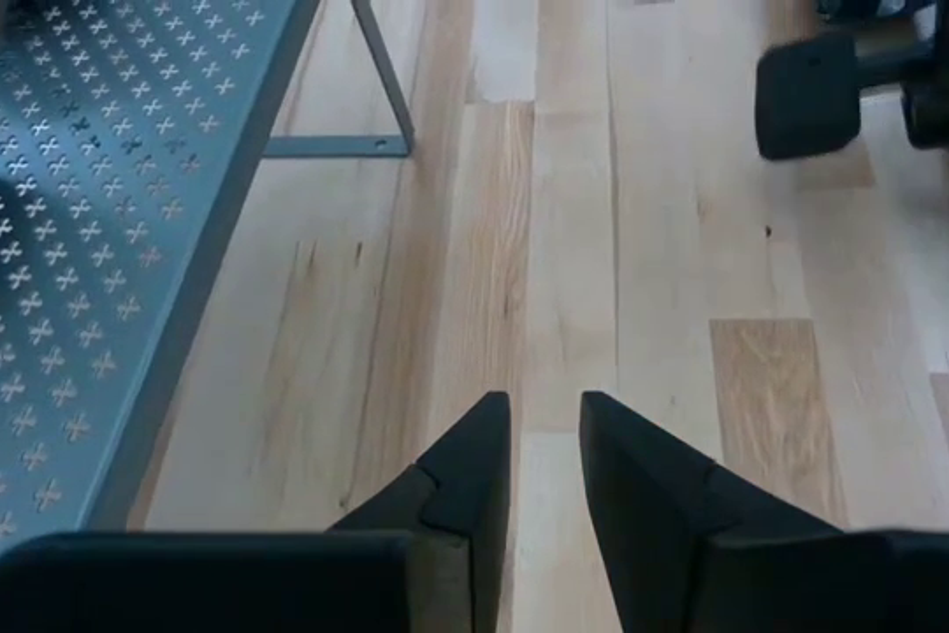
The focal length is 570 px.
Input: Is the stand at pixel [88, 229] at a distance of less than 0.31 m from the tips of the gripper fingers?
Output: Yes
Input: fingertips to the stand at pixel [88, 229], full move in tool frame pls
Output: 0.127 m to the left, 0.025 m up, 0.063 m forward
